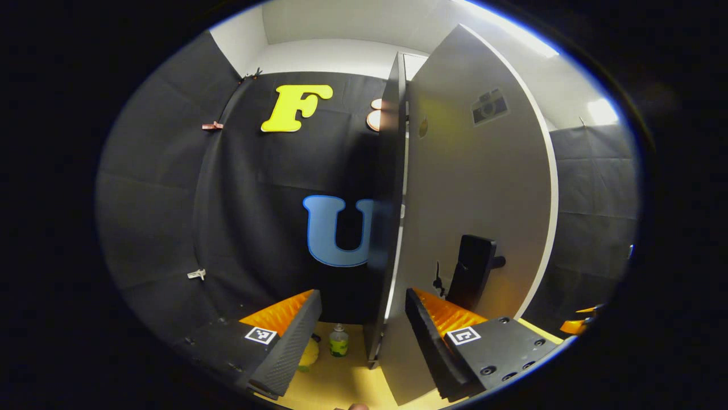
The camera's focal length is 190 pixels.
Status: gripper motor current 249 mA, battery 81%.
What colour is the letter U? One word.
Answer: Blue
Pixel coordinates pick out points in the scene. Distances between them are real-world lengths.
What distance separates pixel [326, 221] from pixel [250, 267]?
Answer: 0.400 m
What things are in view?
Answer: Large letters, black cloth, clips, a grey door, gripper fingers
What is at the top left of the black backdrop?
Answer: A yellow letter F
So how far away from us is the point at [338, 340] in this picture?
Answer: 0.416 m
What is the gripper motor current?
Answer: 249 mA
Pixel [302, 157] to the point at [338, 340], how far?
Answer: 0.749 m
